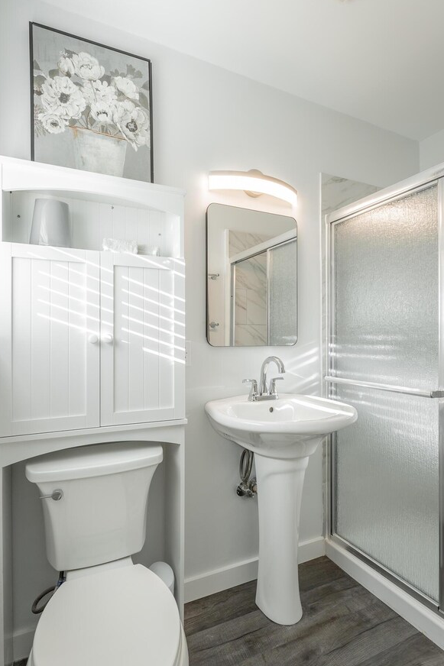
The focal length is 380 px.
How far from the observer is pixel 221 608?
1728 mm

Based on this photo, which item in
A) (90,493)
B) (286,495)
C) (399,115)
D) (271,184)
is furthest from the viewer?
(399,115)

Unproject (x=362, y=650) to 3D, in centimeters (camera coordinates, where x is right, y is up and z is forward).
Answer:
(55, -124, 149)

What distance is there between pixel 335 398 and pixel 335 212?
3.38ft

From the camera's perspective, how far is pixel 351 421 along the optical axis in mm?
1509

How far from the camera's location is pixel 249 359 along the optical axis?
195cm

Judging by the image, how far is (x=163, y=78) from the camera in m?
1.76

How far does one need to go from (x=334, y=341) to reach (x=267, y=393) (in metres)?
0.55

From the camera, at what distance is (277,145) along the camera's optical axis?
2.04 meters

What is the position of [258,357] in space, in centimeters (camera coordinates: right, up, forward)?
(19, -13, 198)

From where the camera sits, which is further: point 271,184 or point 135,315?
point 271,184

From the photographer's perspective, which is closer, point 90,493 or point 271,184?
point 90,493

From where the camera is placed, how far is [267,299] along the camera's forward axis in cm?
197

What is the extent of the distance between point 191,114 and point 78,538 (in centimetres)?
184

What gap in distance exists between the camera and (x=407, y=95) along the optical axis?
210 centimetres

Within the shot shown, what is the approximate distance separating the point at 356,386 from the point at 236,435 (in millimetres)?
783

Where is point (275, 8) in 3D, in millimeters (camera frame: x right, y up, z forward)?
(214, 1302, 1553)

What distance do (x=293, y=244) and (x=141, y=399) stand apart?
3.83 feet

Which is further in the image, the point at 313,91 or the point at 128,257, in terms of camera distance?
the point at 313,91

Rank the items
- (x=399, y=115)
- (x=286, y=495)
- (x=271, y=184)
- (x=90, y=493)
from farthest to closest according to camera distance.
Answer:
(x=399, y=115) → (x=271, y=184) → (x=286, y=495) → (x=90, y=493)

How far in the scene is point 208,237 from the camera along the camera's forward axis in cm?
183

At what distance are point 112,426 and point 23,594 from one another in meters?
0.75

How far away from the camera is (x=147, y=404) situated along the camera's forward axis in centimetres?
145
